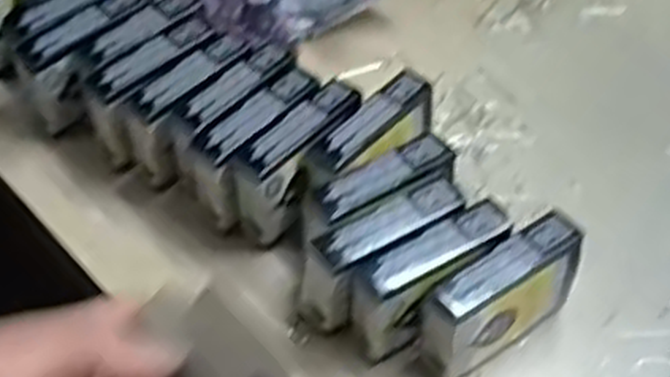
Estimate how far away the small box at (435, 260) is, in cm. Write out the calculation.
Edge pixels: (494, 202), (361, 350)
Real size ≈ 8.9 cm
Size in the image = √((494 - 361)² + (350 - 202)²) = 199 px
Focal length ≈ 910 px
Distance = focal length × real size / size in the image = 910 × 8.9 / 199 = 40.7 cm
